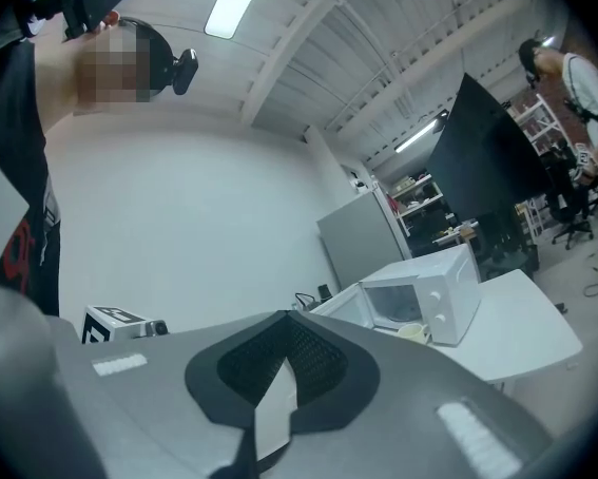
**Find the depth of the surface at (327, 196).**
177.1cm

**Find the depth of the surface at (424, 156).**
289.3cm

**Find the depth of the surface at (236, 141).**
128.5cm

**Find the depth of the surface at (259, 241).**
106.8cm

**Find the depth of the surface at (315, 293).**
116.8cm

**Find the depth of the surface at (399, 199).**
310.2cm

